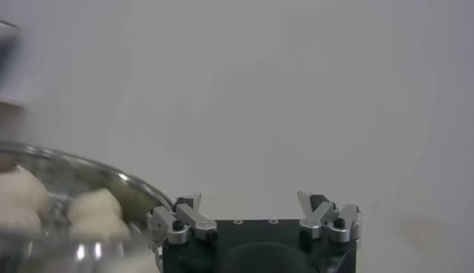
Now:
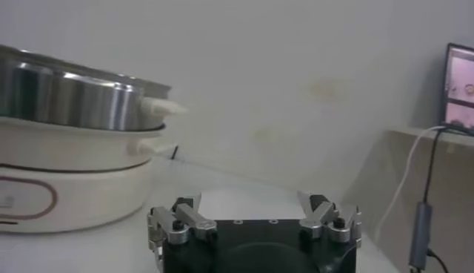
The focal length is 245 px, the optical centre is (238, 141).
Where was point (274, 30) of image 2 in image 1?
[340, 139]
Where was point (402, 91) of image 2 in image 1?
out of view
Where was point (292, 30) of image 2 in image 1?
[366, 142]
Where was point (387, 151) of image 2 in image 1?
out of view
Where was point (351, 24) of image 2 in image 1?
[457, 145]
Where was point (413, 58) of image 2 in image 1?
out of view
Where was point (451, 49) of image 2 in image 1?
out of view
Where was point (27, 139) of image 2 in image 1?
out of view
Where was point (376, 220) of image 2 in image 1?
out of view
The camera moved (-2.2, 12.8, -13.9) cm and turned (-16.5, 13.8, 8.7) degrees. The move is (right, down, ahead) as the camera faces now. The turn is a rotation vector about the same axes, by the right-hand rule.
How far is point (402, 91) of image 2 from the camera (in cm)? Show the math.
In image 1: out of view, so can't triangulate
Depth by eye ≈ 68.8 cm
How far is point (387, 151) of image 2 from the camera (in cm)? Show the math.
In image 1: out of view, so can't triangulate
Depth by eye ≈ 71.3 cm
